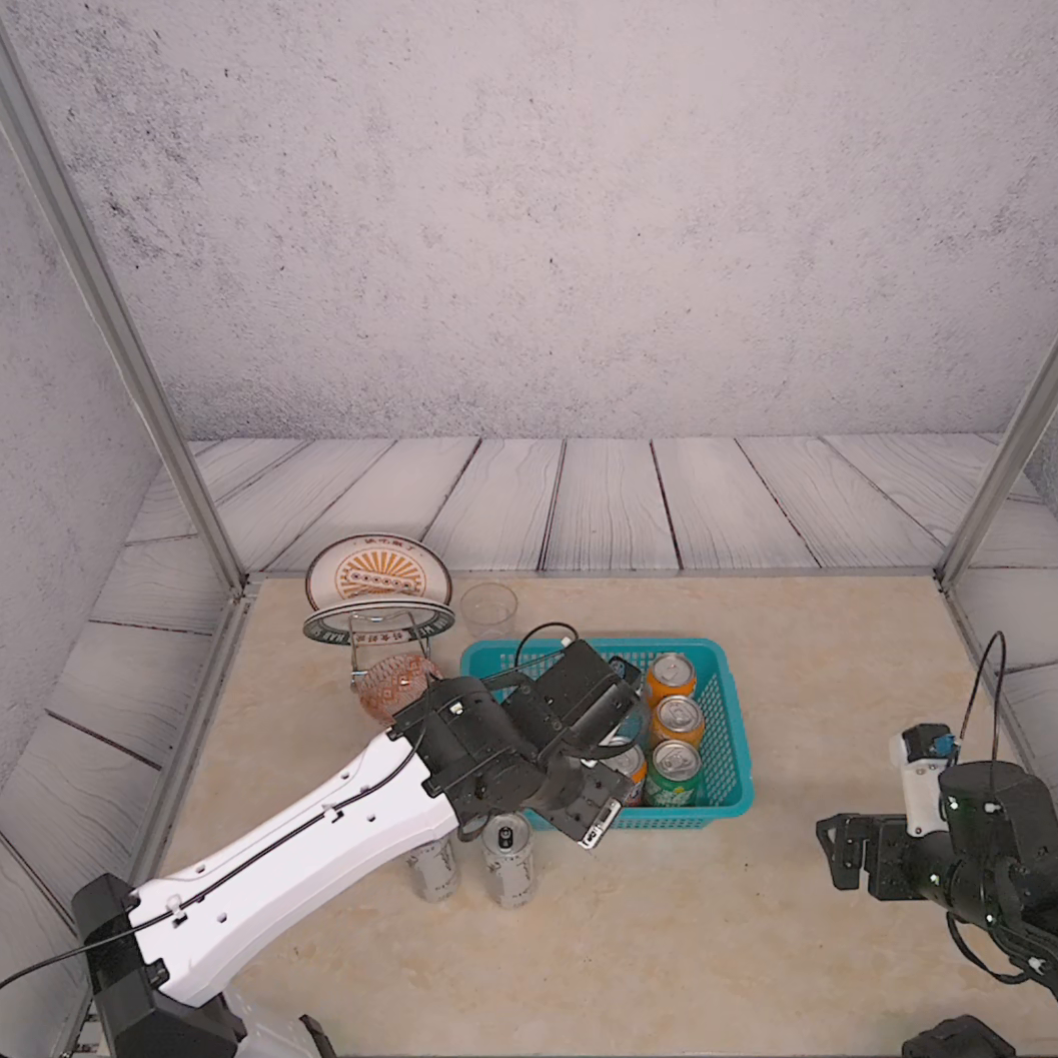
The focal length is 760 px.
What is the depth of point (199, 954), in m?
0.40
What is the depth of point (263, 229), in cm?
86.9
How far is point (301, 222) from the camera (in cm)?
86.4
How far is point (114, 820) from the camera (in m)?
0.94
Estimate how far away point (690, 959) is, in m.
0.85
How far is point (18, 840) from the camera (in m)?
0.77
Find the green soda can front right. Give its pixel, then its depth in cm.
(676, 770), 87.5 cm
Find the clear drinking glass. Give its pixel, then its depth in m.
(489, 608), 1.135 m
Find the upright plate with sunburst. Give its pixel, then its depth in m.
(362, 566), 1.031 m
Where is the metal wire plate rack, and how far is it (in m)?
(414, 638), 1.073 m
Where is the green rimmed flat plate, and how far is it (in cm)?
(375, 621), 99.7 cm
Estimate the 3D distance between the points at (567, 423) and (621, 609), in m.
0.30
